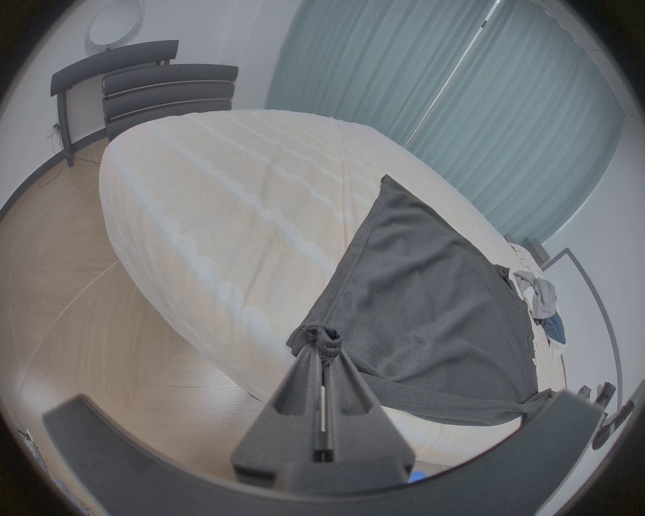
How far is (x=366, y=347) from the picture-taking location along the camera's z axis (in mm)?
107

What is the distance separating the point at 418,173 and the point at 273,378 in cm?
77.8

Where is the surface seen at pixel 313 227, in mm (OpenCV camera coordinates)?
(-8, -31, 173)

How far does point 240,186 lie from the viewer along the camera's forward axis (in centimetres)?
16.9

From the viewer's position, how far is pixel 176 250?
0.12 metres

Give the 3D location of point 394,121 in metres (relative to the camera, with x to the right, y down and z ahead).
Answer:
(0.629, -1.174, 1.190)

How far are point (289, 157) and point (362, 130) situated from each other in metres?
0.78

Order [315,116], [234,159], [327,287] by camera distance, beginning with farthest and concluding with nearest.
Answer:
[315,116] > [234,159] > [327,287]

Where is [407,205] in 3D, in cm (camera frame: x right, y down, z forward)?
(15.0, -9.2, 27.8)

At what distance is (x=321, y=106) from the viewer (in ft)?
4.61

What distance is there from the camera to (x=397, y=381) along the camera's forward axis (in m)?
0.10

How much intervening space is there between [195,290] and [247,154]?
0.658 ft

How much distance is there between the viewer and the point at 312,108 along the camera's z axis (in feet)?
4.78

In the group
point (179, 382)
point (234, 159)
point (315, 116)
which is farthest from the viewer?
point (315, 116)

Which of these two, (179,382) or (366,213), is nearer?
(366,213)

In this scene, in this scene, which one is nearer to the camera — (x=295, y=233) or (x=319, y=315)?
(x=319, y=315)

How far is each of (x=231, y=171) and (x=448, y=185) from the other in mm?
1188

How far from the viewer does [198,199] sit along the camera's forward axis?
0.14m

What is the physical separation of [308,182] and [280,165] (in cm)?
5.1

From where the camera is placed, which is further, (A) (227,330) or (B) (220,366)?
(B) (220,366)

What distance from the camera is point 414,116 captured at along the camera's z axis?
1.09 metres

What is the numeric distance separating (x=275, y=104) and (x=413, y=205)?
2265 mm

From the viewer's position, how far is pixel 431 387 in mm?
100
